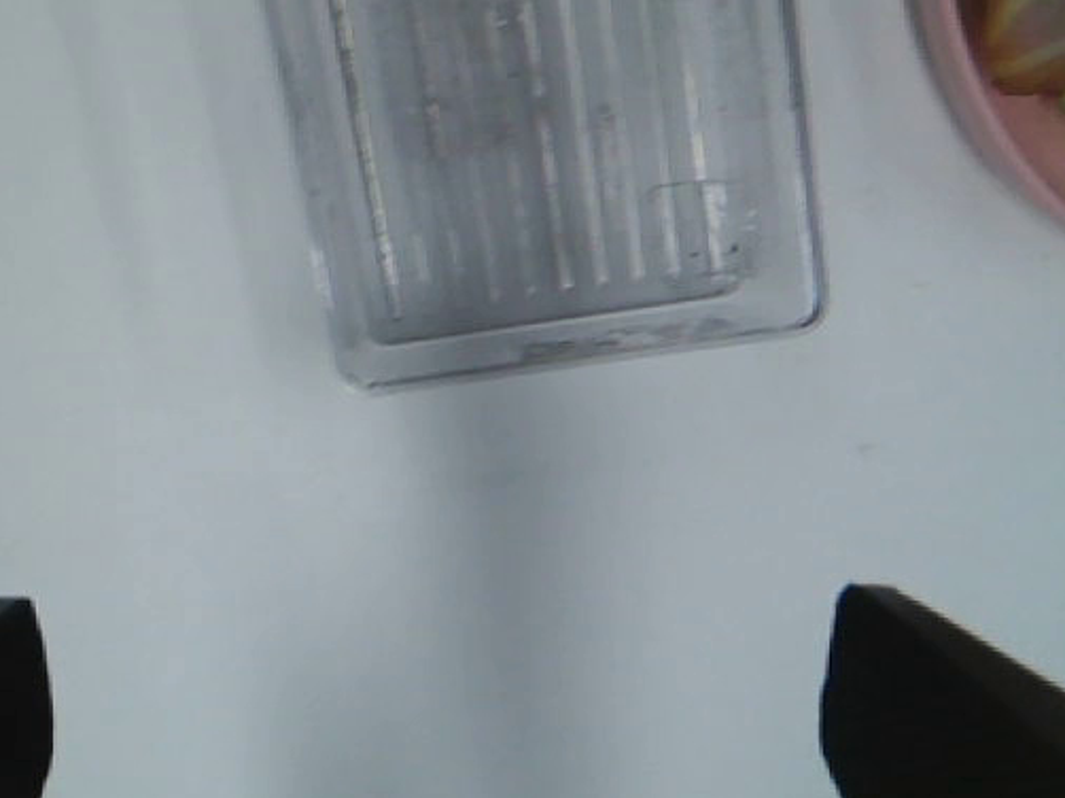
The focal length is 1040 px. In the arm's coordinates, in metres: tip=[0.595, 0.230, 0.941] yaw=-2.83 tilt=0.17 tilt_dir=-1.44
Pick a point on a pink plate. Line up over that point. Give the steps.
Pink plate: at (1063, 166)
Going straight down, the gripper lands at: (401, 364)
Offset right in the picture ≈ 0.191 m
Offset up in the picture ≈ 0.065 m
Picture right, in the arm's axes = (cos(yaw), sin(yaw)) = (cos(-2.83), sin(-2.83)) = (-0.952, -0.307)
Picture up, in the arm's axes = (-sin(yaw), cos(yaw)) = (0.307, -0.952)
Move = offset right * picture right + offset up * picture up = 0.191 * (-0.952, -0.307) + 0.065 * (0.307, -0.952) = (-0.162, -0.121) m
Goal = tip + move = (0.595, 0.230) + (-0.162, -0.121) = (0.433, 0.109) m
Length of the move = sqrt((-0.162)^2 + (-0.121)^2) = 0.202 m
Already lined up (within 0.02 m)? 0.202 >= 0.02, so no
